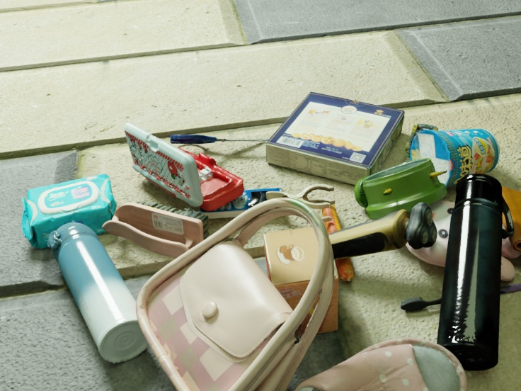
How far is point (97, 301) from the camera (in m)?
0.781
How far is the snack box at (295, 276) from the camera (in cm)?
79.2
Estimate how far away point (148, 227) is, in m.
0.866
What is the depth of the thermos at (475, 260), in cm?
78.5
